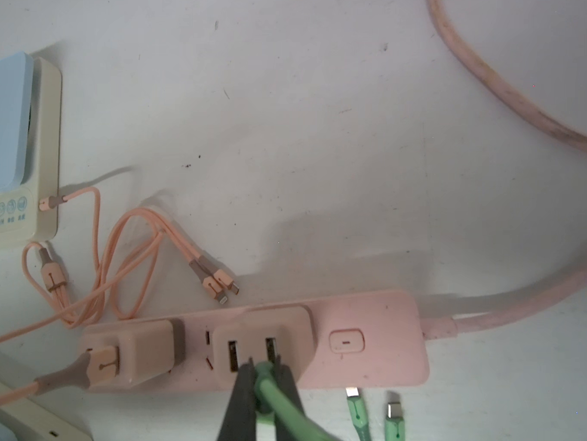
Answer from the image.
- Need depth of the spot at (x=339, y=278) from the camera.
- Close to 7.6 inches.
- Need depth of the spot at (x=49, y=271) from the camera.
- Close to 9.5 inches.
- Need depth of the spot at (x=579, y=251) from the camera.
- Close to 6.7 inches.
- Need depth of the spot at (x=157, y=4) from the camera.
- Close to 10.3 inches.
